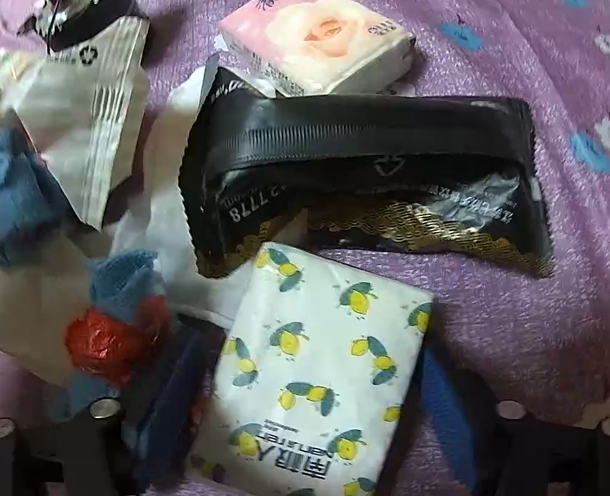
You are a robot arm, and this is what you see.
Does point (514, 259) lie beyond 6 centimetres of the camera?
A. Yes B. No
A
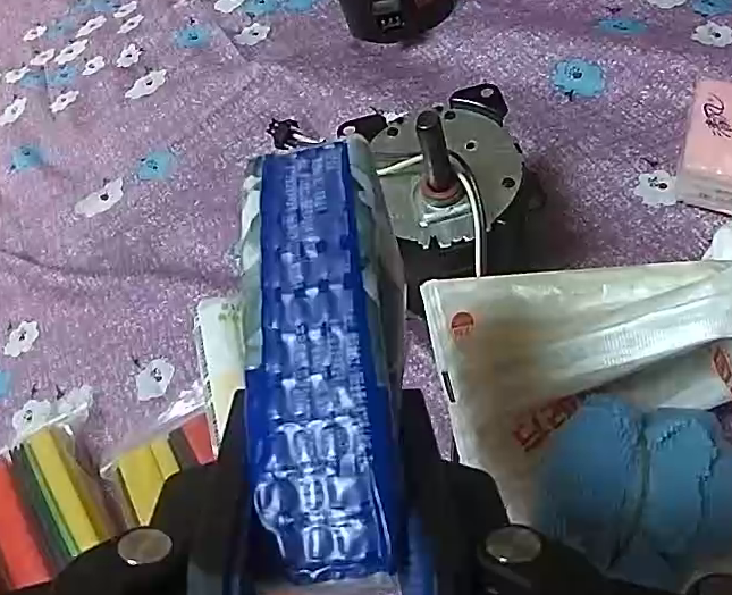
Does point (690, 166) lie beyond 46 centimetres of the camera?
A. Yes B. No
B
